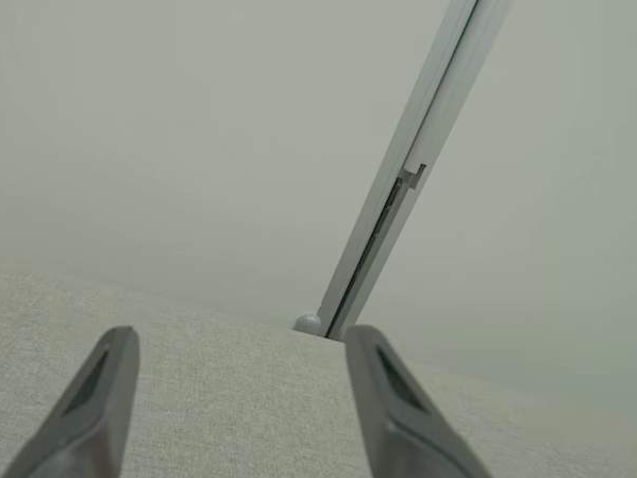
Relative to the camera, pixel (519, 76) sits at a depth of 737 millimeters.
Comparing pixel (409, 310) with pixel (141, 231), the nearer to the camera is pixel (141, 231).
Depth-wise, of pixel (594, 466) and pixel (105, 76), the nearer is pixel (594, 466).
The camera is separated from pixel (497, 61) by 726 millimeters.
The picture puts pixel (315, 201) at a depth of 743 millimeters.
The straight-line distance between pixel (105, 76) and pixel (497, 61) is 494 millimeters.
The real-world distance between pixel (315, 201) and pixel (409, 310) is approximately 236 millimeters.
